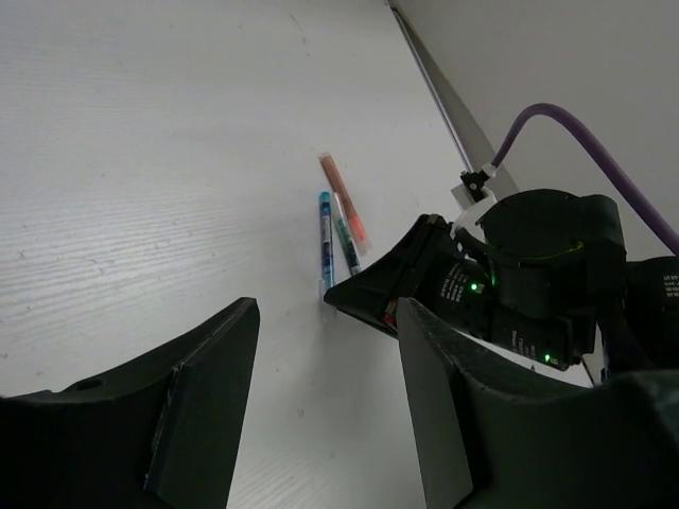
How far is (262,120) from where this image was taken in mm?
425

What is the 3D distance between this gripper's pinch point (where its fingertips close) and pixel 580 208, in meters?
0.164

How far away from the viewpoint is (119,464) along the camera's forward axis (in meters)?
0.060

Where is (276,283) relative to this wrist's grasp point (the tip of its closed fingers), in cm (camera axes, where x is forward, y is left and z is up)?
(21.9, 5.3, -0.4)

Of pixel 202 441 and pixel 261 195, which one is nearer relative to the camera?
pixel 202 441

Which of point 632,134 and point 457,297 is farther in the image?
point 632,134

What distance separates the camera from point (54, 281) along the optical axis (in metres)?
0.261

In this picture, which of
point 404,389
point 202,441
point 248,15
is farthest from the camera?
point 248,15

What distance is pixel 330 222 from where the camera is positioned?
43.0 centimetres

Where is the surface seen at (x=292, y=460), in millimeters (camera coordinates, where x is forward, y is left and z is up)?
(322, 39, -156)

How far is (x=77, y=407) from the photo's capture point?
0.161 ft

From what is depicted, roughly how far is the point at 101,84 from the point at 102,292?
0.171 m

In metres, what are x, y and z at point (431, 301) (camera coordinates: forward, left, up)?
(0.322, -0.069, -0.032)

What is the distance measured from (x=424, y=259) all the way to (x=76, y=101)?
291 millimetres

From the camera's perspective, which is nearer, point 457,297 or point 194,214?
point 457,297

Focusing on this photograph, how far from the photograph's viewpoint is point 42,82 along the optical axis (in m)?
0.297

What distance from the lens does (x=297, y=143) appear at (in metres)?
0.446

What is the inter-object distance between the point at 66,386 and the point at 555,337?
30.3cm

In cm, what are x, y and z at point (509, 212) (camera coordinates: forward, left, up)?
(23.9, -9.7, 2.8)

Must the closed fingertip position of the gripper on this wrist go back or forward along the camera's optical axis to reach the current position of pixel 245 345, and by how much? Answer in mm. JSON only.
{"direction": "back", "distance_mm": 18}

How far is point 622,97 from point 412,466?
0.601 metres

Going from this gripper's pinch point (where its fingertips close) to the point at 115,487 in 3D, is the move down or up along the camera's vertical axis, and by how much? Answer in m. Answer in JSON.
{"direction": "down", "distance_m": 0.018}

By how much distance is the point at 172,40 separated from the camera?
385mm

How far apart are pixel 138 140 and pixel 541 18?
635 mm

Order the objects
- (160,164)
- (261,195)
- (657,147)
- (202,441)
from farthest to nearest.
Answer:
(657,147), (261,195), (160,164), (202,441)

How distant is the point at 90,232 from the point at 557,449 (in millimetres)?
312

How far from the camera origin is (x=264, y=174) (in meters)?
0.402
